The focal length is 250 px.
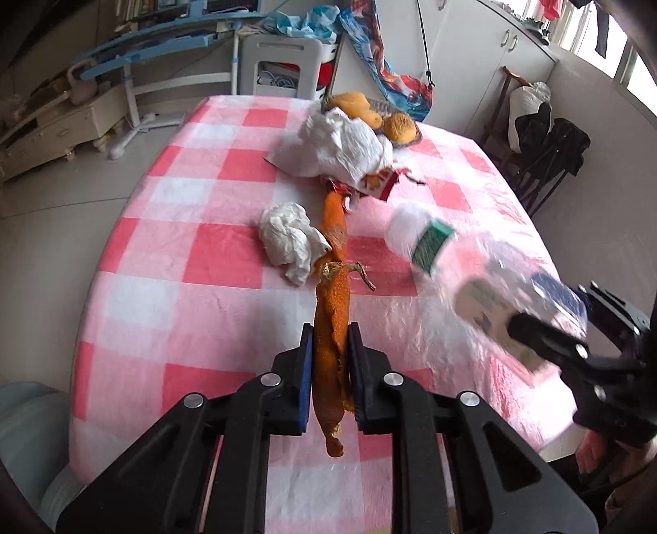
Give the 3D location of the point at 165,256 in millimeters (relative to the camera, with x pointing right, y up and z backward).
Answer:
(-116, 8, -156)

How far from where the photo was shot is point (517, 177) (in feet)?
3.17

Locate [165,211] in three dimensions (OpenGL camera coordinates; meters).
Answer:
(-0.135, 0.046, -0.177)

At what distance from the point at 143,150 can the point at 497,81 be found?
6.008 feet

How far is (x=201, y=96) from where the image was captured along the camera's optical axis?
1.03 metres

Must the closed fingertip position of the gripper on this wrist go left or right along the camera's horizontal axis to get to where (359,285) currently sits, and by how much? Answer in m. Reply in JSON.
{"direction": "right", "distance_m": 0.023}

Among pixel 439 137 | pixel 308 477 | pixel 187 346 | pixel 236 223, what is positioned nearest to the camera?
pixel 308 477

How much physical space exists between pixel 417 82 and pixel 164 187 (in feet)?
3.87

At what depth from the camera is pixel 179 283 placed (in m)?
0.15

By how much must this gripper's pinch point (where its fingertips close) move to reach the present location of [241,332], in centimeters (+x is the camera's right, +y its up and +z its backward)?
(-5.1, -0.4, -1.1)

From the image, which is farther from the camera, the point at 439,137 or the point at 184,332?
the point at 439,137

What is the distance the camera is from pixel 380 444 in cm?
11.8

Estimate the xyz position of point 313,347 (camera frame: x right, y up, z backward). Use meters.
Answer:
(-0.006, -0.035, -0.107)

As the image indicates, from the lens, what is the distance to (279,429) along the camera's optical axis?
0.07 metres

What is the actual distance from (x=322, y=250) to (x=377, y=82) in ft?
3.61

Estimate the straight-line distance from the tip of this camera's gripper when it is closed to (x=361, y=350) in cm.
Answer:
3.8

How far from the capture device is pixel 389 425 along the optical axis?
0.215 feet

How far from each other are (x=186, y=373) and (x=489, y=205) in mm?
366

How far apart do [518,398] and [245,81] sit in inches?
50.82

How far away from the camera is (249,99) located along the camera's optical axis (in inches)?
12.26

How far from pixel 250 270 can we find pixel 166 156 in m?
0.18

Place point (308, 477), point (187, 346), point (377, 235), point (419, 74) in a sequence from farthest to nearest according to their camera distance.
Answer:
1. point (419, 74)
2. point (377, 235)
3. point (187, 346)
4. point (308, 477)

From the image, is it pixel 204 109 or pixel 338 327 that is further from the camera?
pixel 204 109

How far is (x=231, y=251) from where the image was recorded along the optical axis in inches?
6.74

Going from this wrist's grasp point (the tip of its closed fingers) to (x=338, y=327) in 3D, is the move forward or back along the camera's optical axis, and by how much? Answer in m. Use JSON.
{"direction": "back", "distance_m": 0.021}

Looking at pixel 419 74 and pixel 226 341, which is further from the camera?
pixel 419 74

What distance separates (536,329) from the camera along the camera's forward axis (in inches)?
3.71
